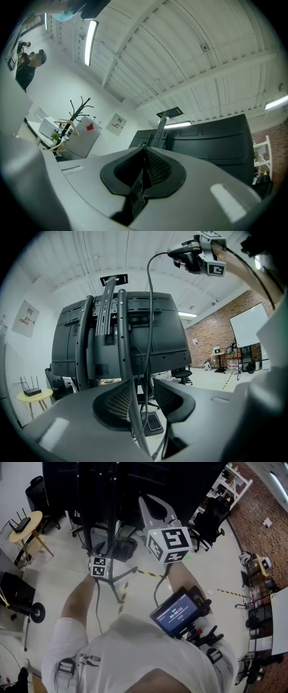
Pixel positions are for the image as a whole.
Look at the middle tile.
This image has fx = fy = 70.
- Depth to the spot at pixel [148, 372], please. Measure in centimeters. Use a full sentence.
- Seen from the camera, the spot at pixel [148, 372] lies at a depth of 34.6 centimeters.
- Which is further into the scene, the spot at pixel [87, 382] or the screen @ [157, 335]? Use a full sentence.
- Of the pair the spot at pixel [87, 382] and the screen @ [157, 335], the one farther out is the screen @ [157, 335].
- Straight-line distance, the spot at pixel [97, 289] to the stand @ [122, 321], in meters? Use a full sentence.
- Taking depth into account, the spot at pixel [97, 289] and the stand @ [122, 321] are 2.027 meters apart.
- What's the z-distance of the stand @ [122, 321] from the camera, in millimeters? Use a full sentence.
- From the viewpoint of this photo, the stand @ [122, 321] is 270 millimeters away.
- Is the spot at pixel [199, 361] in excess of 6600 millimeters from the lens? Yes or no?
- No.
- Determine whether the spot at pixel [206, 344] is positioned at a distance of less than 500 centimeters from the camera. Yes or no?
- Yes.
